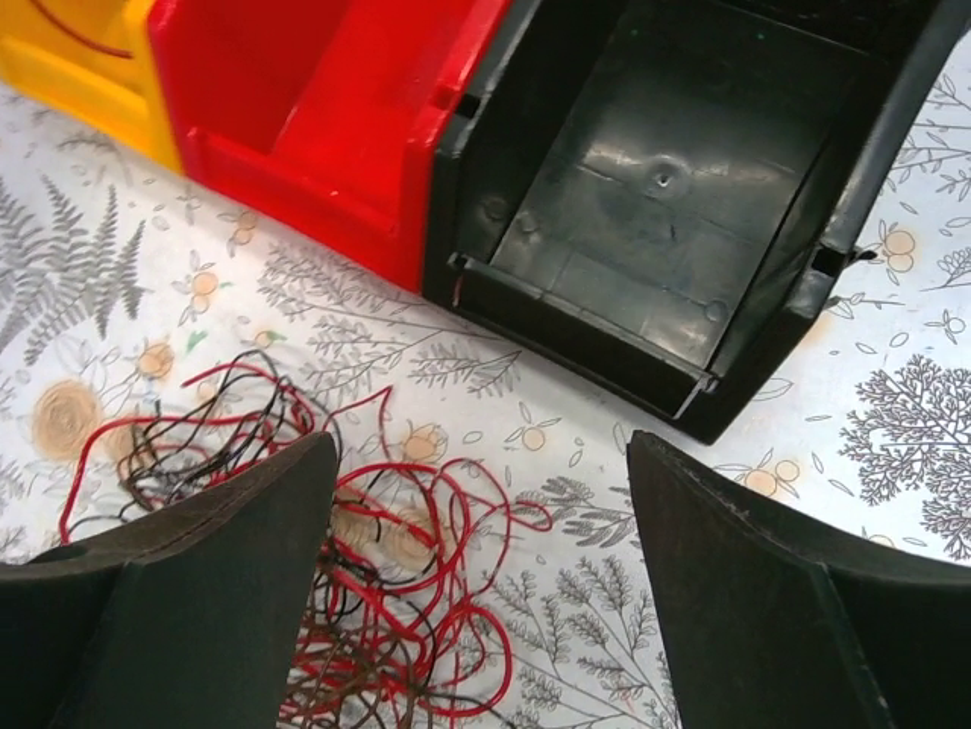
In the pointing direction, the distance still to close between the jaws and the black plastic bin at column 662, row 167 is 140 mm.
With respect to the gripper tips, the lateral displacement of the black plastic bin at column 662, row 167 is 73 mm to the right.
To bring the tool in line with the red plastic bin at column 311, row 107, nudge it left.
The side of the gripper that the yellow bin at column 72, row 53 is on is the left.
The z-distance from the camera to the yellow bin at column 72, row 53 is 268 mm.
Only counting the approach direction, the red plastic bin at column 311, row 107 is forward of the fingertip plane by 191 mm.
